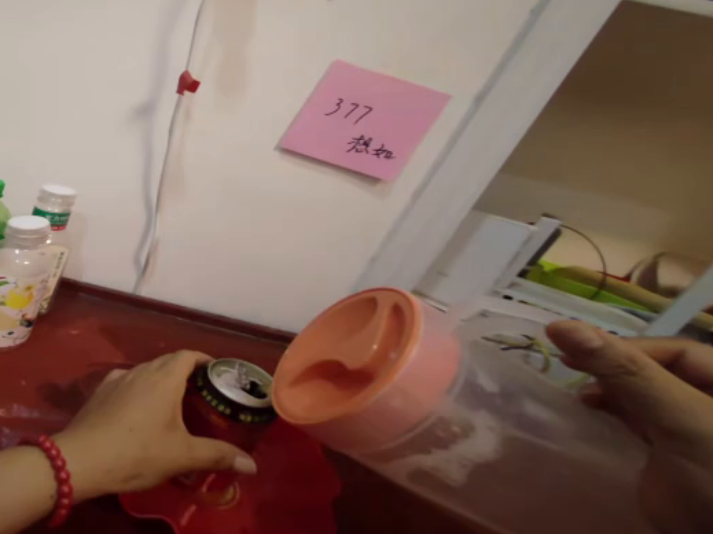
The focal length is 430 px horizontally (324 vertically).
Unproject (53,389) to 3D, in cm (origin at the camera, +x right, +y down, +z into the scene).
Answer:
(-25.8, 16.0, 36.0)

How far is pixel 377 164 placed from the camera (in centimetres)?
55.9

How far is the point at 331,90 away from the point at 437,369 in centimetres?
39.5

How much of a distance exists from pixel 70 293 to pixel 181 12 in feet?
1.548

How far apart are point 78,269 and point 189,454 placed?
0.365 m

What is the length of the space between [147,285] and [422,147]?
409mm

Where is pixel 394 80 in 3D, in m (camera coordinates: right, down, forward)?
(0.050, -0.270, 0.514)

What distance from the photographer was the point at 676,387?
0.266 meters

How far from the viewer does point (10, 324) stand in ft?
1.135

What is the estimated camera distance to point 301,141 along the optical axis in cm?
51.4

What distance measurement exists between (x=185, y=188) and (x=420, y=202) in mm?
280

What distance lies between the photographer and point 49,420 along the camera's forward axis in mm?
332

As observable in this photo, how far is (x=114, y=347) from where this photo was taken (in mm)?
453

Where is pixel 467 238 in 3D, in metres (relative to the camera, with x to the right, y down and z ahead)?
(0.137, -0.058, 0.731)

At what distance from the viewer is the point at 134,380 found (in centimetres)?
30.4

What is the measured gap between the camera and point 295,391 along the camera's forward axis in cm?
31.1

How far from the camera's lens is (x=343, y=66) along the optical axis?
1.590 feet

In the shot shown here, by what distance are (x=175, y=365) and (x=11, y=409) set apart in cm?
15.7
